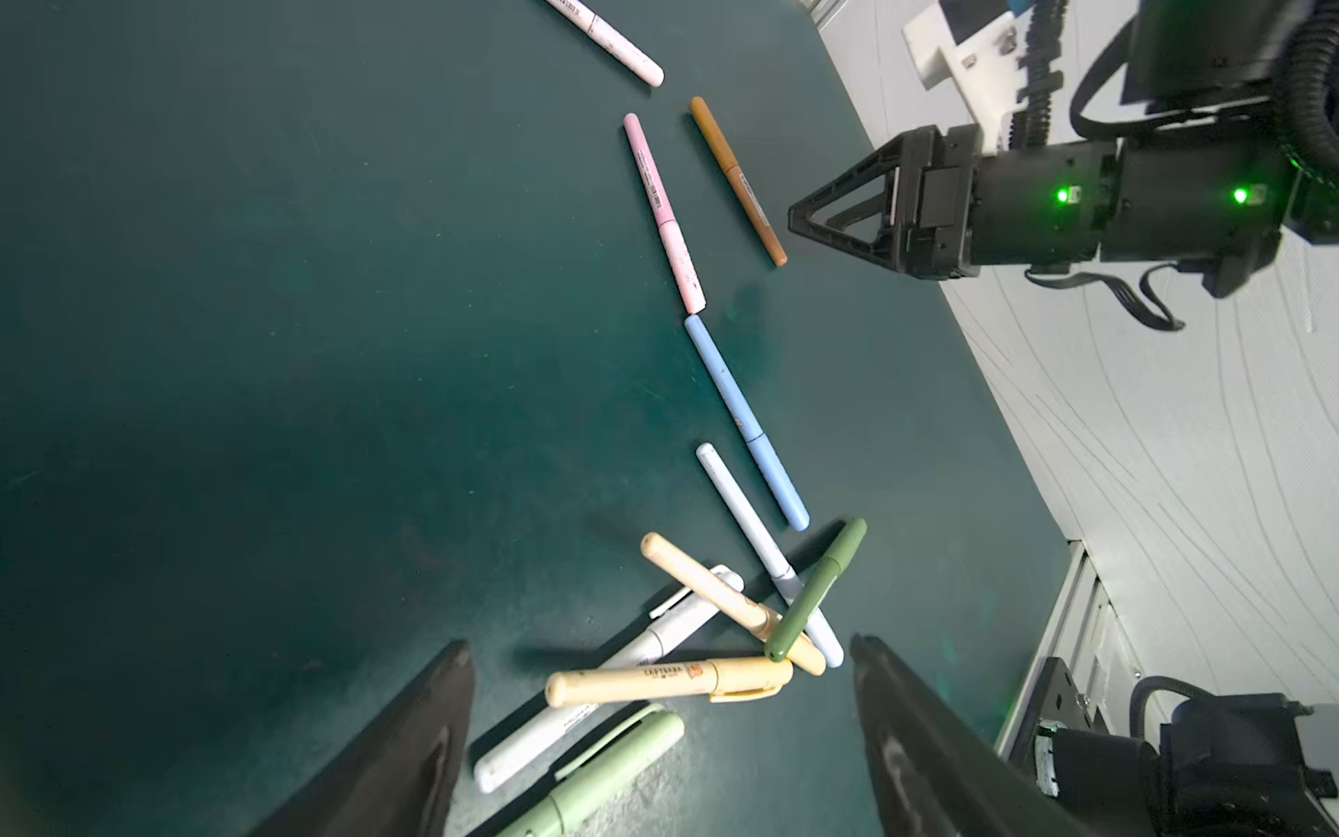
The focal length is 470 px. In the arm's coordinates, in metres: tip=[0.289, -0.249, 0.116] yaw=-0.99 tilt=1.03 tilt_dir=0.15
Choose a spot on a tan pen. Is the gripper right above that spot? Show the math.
Tan pen: pixel (667, 681)
Where the gripper would land: (490, 655)
Offset right in the image ≈ 0.067 m
Offset up in the image ≈ -0.011 m
Image right, in the arm's axes = (cos(yaw), sin(yaw)) = (cos(-0.99), sin(-0.99)) = (0.549, -0.836)
Image up, in the arm's axes = (-sin(yaw), cos(yaw)) = (0.836, 0.549)
Move = offset right × image right + offset up × image up = 0.067 × (0.549, -0.836) + (-0.011) × (0.836, 0.549) = (0.028, -0.062) m
Target = tip + move = (0.289, -0.249) + (0.028, -0.062) = (0.317, -0.311) m
Distance to move = √(0.028² + (-0.062)²) = 0.068 m
Lined up (within 0.02 m)? 0.068 ≥ 0.02, so no
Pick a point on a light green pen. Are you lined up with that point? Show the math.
Light green pen: pixel (616, 761)
Where the gripper would land: (490, 655)
Offset right in the image ≈ 0.049 m
Offset up in the image ≈ -0.036 m
Image right, in the arm's axes = (cos(yaw), sin(yaw)) = (cos(-0.99), sin(-0.99)) = (0.549, -0.836)
Image up, in the arm's axes = (-sin(yaw), cos(yaw)) = (0.836, 0.549)
Move = offset right × image right + offset up × image up = 0.049 × (0.549, -0.836) + (-0.036) × (0.836, 0.549) = (-0.003, -0.061) m
Target = tip + move = (0.289, -0.249) + (-0.003, -0.061) = (0.286, -0.310) m
Distance to move = √((-0.003)² + (-0.061)²) = 0.061 m
Lined up (within 0.02 m)? 0.061 ≥ 0.02, so no
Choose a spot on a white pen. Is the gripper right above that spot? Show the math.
White pen: pixel (551, 731)
Where the gripper would land: (490, 655)
Offset right in the image ≈ 0.022 m
Offset up in the image ≈ -0.024 m
Image right, in the arm's axes = (cos(yaw), sin(yaw)) = (cos(-0.99), sin(-0.99)) = (0.549, -0.836)
Image up, in the arm's axes = (-sin(yaw), cos(yaw)) = (0.836, 0.549)
Move = offset right × image right + offset up × image up = 0.022 × (0.549, -0.836) + (-0.024) × (0.836, 0.549) = (-0.008, -0.032) m
Target = tip + move = (0.289, -0.249) + (-0.008, -0.032) = (0.281, -0.281) m
Distance to move = √((-0.008)² + (-0.032)²) = 0.033 m
Lined up (within 0.02 m)? 0.033 ≥ 0.02, so no
